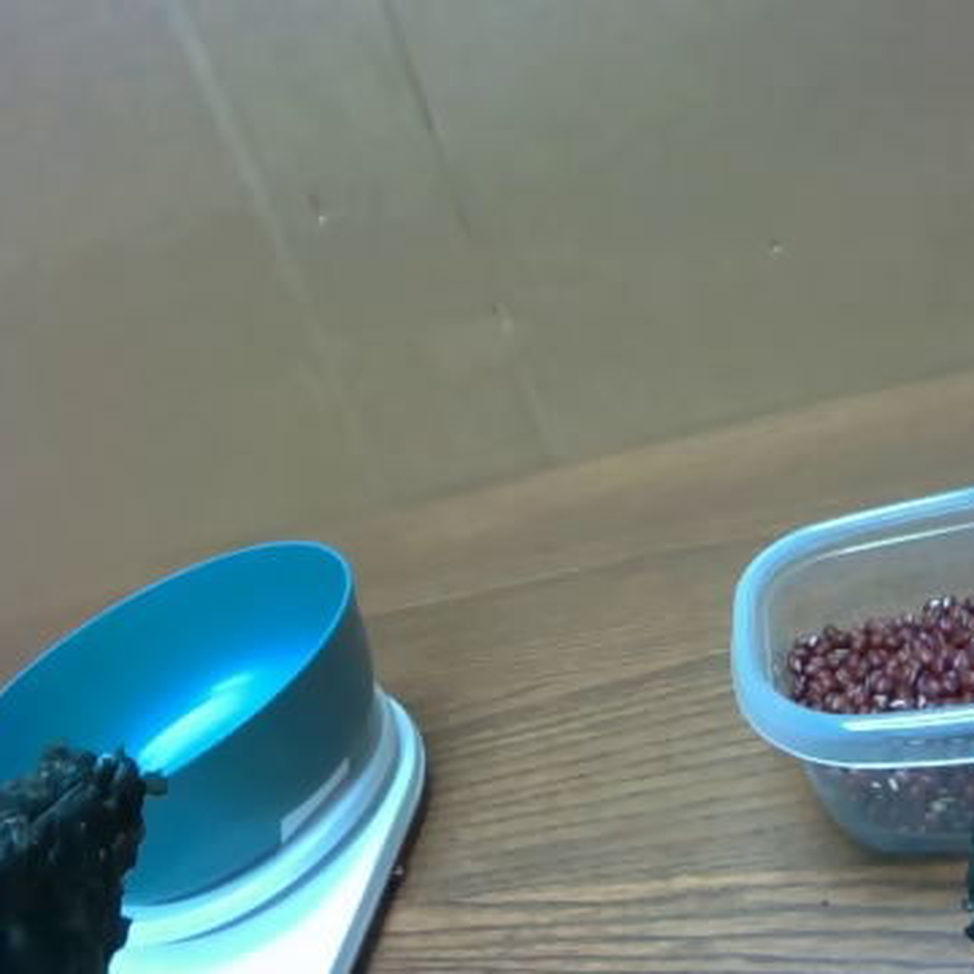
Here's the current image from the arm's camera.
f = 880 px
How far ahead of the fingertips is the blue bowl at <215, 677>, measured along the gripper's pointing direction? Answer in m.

0.270 m.

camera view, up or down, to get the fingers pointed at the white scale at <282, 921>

Down.

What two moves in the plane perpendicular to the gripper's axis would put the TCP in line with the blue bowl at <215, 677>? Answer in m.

Left by 0.173 m / down by 0.188 m.

